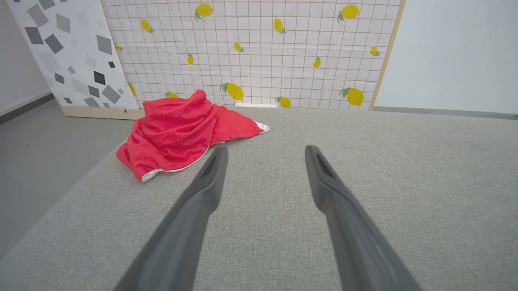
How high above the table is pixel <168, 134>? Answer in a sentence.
Its height is 4.8 centimetres.
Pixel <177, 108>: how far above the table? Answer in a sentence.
Its height is 7.4 centimetres.
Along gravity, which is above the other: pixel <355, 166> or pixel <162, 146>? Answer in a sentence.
It's pixel <162, 146>.
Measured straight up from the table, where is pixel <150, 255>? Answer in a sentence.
It's 16.5 centimetres up.
